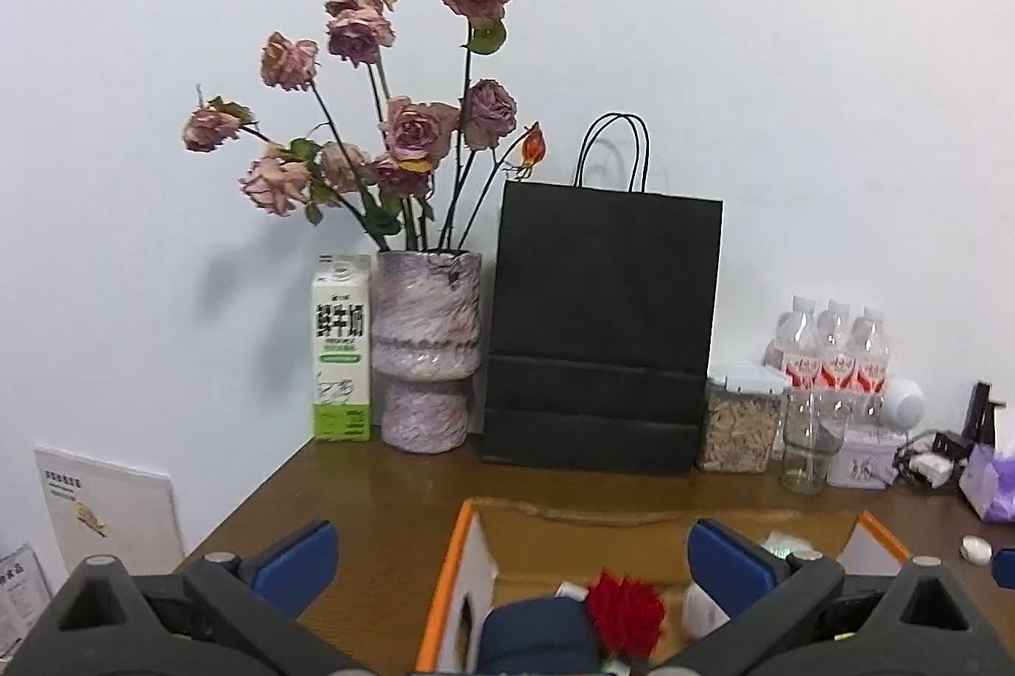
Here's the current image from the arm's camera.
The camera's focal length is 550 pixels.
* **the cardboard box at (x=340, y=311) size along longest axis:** 0.228 metres
